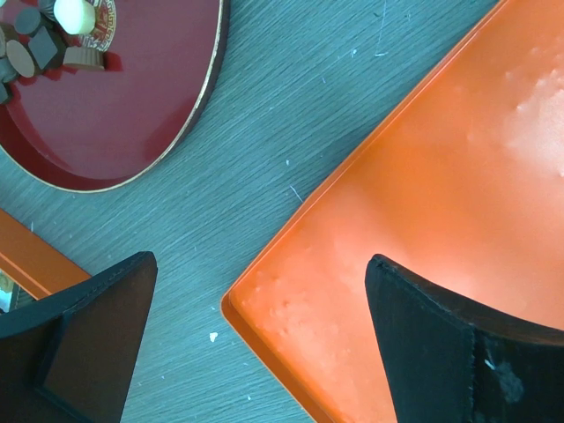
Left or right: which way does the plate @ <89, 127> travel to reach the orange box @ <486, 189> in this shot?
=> right
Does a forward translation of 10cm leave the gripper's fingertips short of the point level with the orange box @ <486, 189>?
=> nope
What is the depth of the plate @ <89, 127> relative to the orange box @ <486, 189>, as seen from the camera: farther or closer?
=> farther
